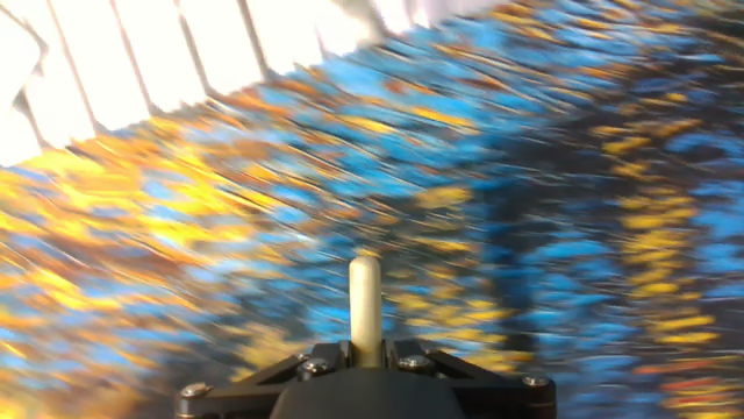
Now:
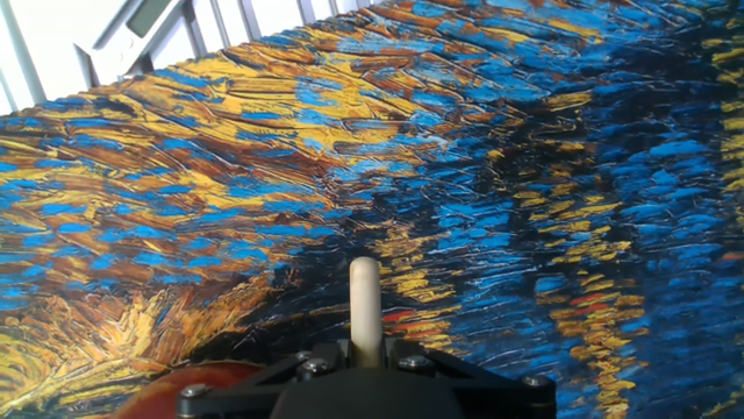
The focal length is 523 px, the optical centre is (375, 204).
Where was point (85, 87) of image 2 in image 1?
out of view
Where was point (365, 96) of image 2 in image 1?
[211, 186]
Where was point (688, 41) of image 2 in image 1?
[572, 129]
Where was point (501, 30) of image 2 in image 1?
[357, 118]
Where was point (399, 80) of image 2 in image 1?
[247, 171]
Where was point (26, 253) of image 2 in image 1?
out of view
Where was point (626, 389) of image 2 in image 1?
out of view
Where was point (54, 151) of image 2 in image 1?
out of view
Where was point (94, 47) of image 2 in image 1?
out of view
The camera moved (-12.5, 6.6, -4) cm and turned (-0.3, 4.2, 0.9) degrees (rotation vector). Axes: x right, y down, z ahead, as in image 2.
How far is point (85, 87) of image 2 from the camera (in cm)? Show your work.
Same point in image 1: out of view, so can't triangulate
Estimated depth ≈ 37.0 cm
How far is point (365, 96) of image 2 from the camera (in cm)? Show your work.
Same point in image 1: (211, 186)
Lens distortion: small
Without the rotation = (211, 186) rotated by (0.3, -4.2, -0.9) degrees = (167, 186)
Parallax in x = 167 − 365 = -198 px
Pixels from centre = 167 − 375 = -208 px
Depth = (focal length × move right − pixels from centre × move ahead) / parallax = (523 × (-12.5) − (-208) × (-4)) / (-198) = (-6537.5 − 832) / (-198) = -7369.5 / (-198) = 37.2 cm
